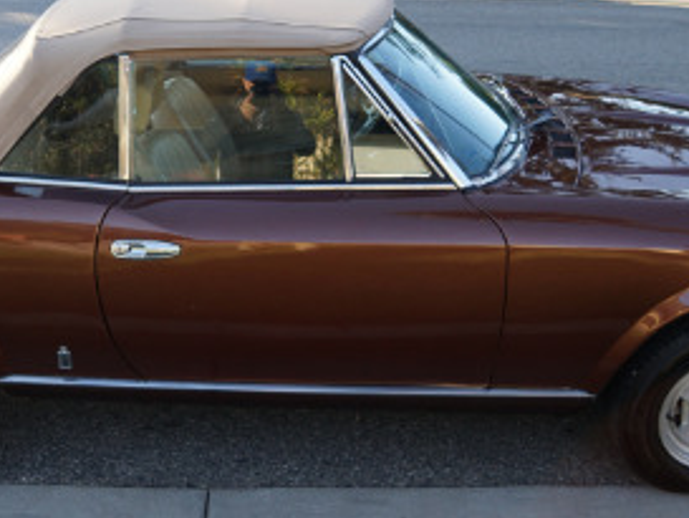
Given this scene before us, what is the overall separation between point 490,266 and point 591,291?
315 millimetres

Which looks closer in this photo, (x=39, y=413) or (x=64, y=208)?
(x=64, y=208)

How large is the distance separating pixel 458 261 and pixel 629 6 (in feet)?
39.6

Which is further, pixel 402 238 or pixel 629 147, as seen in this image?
pixel 629 147

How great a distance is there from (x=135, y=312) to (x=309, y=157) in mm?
731

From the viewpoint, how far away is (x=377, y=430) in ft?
13.3

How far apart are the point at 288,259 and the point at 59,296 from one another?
0.72m

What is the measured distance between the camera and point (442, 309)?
3388 millimetres

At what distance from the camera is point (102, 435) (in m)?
3.97

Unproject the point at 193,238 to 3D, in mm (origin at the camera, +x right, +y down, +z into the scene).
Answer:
(-458, -61, 3317)

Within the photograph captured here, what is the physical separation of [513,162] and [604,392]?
0.80 meters

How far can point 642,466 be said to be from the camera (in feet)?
12.0

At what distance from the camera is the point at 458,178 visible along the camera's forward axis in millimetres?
3449

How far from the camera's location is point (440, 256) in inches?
131

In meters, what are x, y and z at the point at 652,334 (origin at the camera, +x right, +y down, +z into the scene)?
(0.94, 0.23, 3.48)

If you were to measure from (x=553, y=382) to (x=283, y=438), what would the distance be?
1.02m

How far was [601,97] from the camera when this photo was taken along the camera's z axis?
4.76 m

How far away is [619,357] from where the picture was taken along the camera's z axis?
3.48m

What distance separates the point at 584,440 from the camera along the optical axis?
13.2ft

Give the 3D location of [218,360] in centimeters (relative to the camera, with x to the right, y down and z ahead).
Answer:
(-40, 32, 347)
